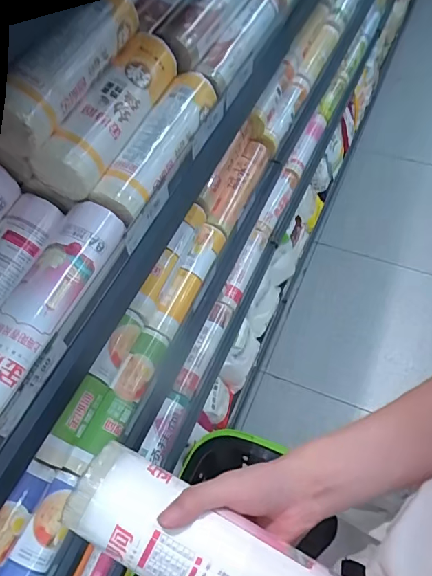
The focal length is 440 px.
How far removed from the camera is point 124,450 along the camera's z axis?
1.161 ft

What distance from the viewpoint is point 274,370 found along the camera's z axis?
4.940 feet

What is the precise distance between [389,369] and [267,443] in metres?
0.732

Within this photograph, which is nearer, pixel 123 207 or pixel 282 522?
pixel 282 522

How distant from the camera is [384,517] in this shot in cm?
41.0

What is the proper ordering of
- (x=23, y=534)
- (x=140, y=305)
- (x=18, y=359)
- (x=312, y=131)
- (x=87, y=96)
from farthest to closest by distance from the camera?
1. (x=312, y=131)
2. (x=140, y=305)
3. (x=23, y=534)
4. (x=87, y=96)
5. (x=18, y=359)

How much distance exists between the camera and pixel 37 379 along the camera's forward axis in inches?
16.53

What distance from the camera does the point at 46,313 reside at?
16.37 inches

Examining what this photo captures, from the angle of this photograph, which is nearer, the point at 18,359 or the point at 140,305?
the point at 18,359

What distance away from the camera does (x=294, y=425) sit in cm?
151.9

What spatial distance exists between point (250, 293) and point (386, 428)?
84.4 cm

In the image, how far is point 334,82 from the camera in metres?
1.419

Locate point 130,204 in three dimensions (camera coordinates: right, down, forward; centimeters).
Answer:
(-9.6, -9.3, 49.2)

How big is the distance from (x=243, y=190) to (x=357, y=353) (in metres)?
0.913

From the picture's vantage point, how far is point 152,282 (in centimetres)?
71.6

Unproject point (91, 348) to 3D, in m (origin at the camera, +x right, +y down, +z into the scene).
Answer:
(-0.179, 0.086, 0.630)

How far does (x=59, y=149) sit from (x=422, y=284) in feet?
5.058

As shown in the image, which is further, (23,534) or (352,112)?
(352,112)

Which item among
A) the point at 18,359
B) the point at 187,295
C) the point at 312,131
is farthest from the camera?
the point at 312,131

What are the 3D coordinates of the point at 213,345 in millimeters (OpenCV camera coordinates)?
(-6, 138, 1057)

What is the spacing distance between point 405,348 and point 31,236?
144.4 cm

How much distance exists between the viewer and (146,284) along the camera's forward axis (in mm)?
705

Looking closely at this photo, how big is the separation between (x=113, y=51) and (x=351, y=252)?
1398mm
